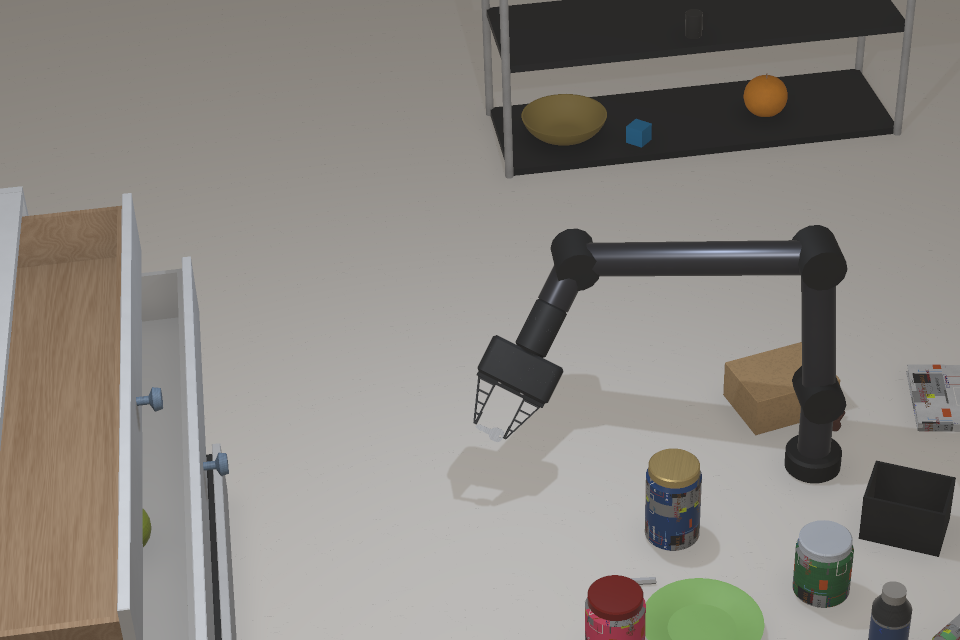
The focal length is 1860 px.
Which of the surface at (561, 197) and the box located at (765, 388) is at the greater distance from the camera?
surface at (561, 197)

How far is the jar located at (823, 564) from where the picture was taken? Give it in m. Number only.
2.40

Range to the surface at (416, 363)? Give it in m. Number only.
2.91

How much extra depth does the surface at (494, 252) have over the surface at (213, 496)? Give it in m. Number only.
0.61

